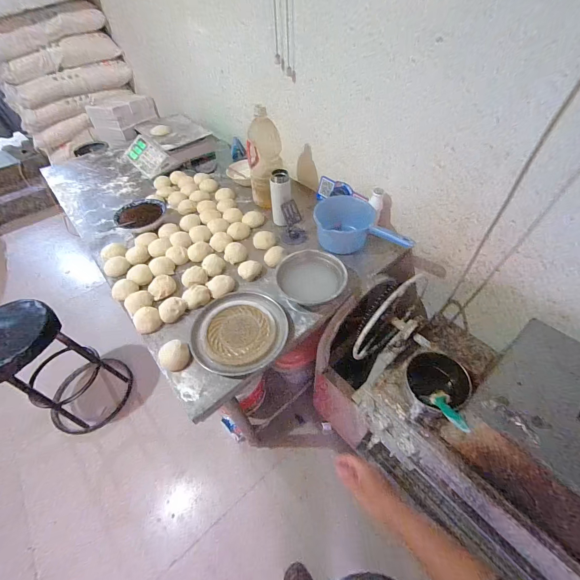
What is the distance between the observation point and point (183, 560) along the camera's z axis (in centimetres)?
103.1

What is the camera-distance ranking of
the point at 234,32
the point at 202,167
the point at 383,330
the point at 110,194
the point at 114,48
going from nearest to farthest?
the point at 383,330
the point at 234,32
the point at 110,194
the point at 202,167
the point at 114,48

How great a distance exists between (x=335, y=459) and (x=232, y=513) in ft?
1.497

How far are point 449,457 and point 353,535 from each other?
672 millimetres

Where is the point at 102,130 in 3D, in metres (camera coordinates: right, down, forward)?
(-1.235, -1.051, 1.864)

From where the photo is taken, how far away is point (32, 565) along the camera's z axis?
41.41 inches

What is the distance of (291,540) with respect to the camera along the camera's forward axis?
1.081 m

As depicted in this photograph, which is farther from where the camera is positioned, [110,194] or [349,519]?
[110,194]

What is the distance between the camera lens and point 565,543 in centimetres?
54.3

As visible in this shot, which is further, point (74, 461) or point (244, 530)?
point (74, 461)

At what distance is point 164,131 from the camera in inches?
52.11

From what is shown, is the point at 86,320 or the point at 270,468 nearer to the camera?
the point at 270,468

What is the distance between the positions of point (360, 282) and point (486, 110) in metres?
0.469

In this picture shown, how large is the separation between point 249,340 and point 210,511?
2.942ft

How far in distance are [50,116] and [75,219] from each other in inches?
61.29

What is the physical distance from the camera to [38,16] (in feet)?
5.630

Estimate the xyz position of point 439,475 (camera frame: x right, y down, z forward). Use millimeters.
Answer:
(371, 459, 701)

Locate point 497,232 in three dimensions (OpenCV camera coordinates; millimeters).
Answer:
(517, -143, 705)

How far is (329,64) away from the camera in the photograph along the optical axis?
81.6 cm

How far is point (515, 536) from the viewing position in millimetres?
607

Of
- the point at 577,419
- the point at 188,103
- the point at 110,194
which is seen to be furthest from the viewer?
the point at 188,103

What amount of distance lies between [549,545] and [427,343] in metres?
0.434

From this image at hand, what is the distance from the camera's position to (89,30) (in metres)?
1.854
